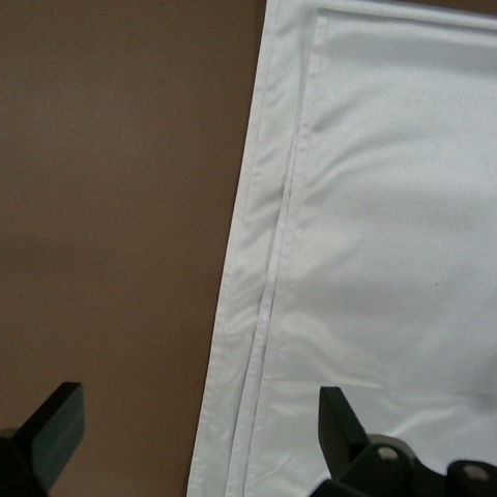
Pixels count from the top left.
> The white fabric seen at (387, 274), relative to the gripper: left side or right side?
(1) right
(2) left
(1) right
> I'd like to know the vertical offset, gripper frame, from my fingers' line to the white fabric.
0.019 meters up
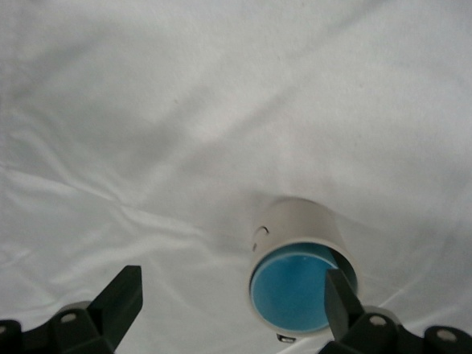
> The blue cup, relative to the gripper: left side or right side?
(1) right
(2) left
(1) right
> I'd like to know the vertical offset, gripper frame, from my fingers' line to the white fabric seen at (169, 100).
(1) 0.110 meters down
(2) 0.110 meters up
(2) 0.110 meters up
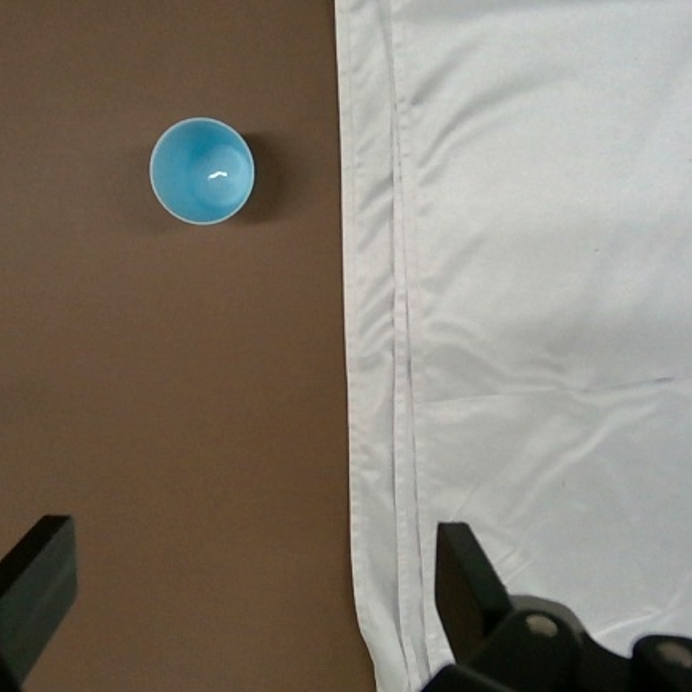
> The blue cup, relative to the gripper: left side or right side?
(1) right
(2) left
(2) left
> I'd like to know the vertical offset, gripper frame, from my fingers' line to the blue cup.
(1) 0.164 meters down
(2) 0.164 meters up
(2) 0.164 meters up
